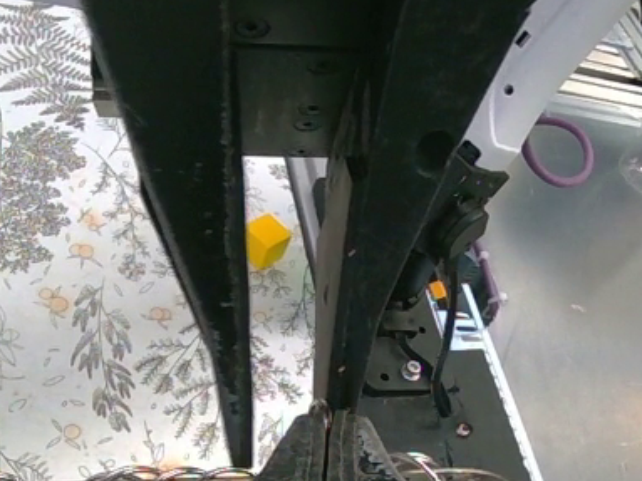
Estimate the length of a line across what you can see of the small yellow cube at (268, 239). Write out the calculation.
Real size ≈ 3.8 cm
Opposite edges: (268, 215), (268, 268)
Apparent size = 268 - 215 = 53 px
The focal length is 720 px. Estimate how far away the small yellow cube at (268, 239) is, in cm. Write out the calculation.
Depth = focal length * real size / apparent size = 720 * 3.8 / 53 = 51.6 cm
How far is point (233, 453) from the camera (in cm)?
15.9
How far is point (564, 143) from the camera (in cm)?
76.0
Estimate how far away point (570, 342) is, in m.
0.584
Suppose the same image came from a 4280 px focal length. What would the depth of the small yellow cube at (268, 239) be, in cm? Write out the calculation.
Depth = focal length * real size / apparent size = 4280 * 3.8 / 53 = 306.9 cm
